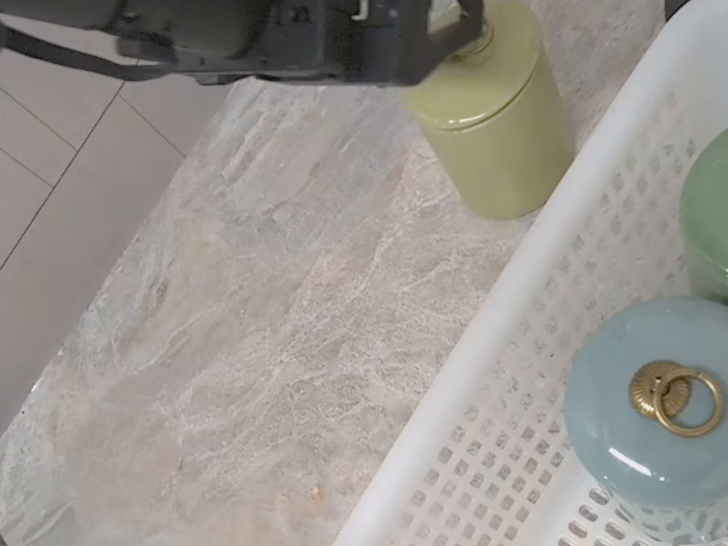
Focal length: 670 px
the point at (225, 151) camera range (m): 0.64
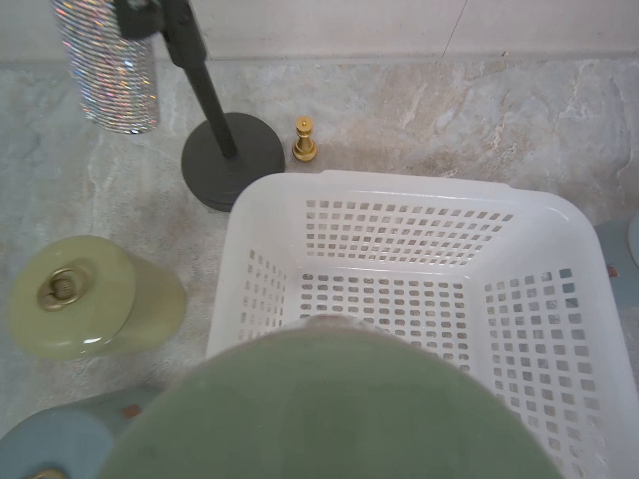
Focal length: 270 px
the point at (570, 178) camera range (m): 0.31
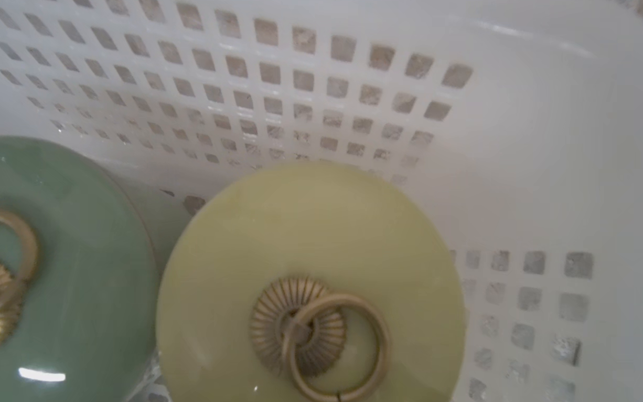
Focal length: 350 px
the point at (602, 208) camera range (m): 0.09
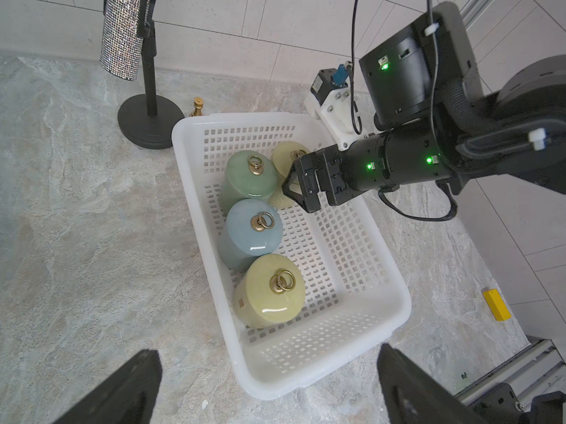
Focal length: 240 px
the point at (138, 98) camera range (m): 0.42
